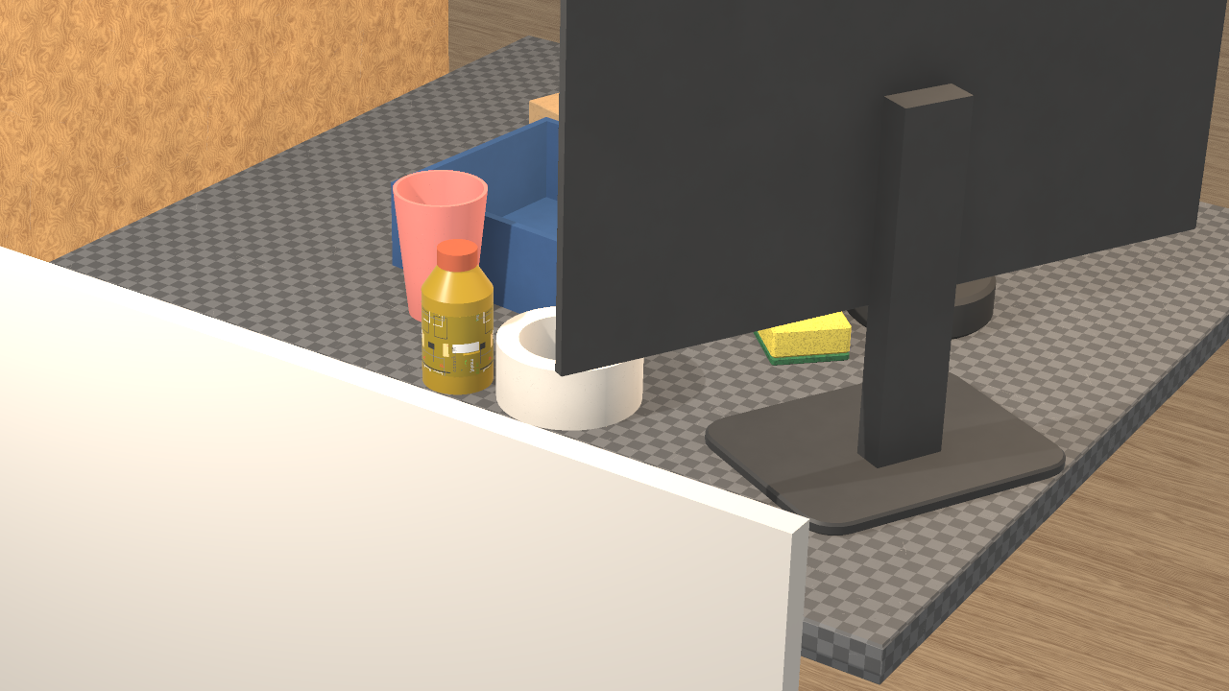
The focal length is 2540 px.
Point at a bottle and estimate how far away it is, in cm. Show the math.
Pixel: (457, 321)
Edges: (421, 316), (493, 316)
Span in pixels = 493 - 421 = 72 px
True span ~ 5.2 cm
Depth = focal length * true span / span in pixels = 2540 * 5.2 / 72 = 183.4 cm
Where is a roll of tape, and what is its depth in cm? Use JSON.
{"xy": [553, 393], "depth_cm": 183.0}
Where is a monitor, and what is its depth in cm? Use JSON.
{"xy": [862, 203], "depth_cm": 171.1}
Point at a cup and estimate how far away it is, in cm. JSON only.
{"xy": [435, 222], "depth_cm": 194.3}
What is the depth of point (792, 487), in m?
1.76
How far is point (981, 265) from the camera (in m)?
1.79
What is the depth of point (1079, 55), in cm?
175.4
